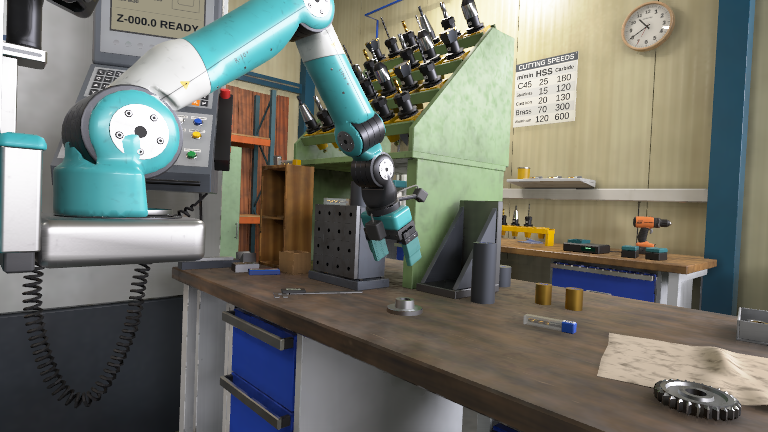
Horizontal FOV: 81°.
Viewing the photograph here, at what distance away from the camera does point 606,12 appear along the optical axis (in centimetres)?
310.3

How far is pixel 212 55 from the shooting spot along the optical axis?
590 millimetres

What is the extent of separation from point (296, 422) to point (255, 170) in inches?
178.35

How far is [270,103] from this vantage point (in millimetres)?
4961

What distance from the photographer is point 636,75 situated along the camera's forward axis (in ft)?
9.70

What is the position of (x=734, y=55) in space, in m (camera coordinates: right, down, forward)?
(1.915, -0.877, 2.464)

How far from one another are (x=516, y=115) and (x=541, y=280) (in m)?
1.31

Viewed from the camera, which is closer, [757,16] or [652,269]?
[652,269]

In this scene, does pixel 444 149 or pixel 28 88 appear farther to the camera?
pixel 28 88

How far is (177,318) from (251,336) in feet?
2.82

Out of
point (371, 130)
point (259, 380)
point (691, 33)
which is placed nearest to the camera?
point (371, 130)

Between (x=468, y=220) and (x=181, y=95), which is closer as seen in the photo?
(x=181, y=95)

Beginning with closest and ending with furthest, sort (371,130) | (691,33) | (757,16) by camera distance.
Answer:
1. (371,130)
2. (757,16)
3. (691,33)

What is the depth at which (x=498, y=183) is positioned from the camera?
154.4 cm

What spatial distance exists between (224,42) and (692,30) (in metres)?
3.11

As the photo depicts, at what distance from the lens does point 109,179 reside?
1.619 ft

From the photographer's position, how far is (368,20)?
4.96m

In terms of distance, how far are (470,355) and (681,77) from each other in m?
2.87

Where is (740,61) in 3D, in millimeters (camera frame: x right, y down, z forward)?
(1933, -838, 2444)

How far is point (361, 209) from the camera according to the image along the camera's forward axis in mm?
1239

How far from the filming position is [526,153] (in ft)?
11.59

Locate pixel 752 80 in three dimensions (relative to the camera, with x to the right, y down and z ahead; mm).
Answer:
(2059, -757, 2519)

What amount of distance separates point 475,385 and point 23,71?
174.2 centimetres
